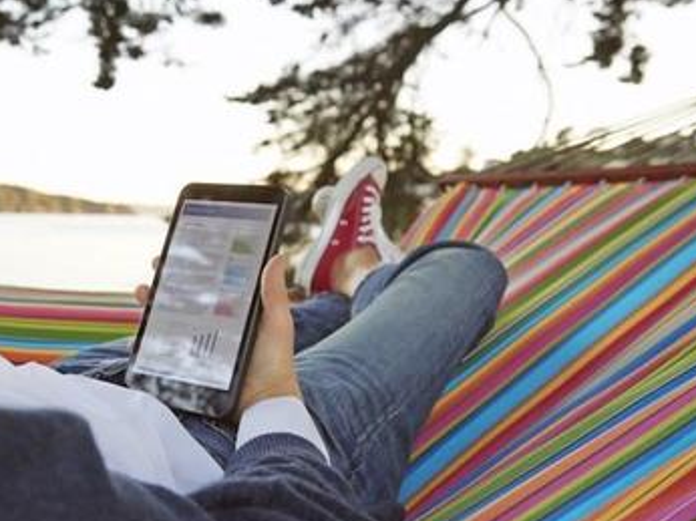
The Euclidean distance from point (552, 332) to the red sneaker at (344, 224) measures 0.52 m.
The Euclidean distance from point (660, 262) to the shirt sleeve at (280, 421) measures 0.92 m.
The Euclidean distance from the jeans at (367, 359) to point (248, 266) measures 0.18 m.
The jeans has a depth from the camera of 1.56 m.
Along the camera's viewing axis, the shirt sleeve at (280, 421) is 1.31 m out.
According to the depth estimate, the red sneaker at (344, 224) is 2.40 m from the camera.
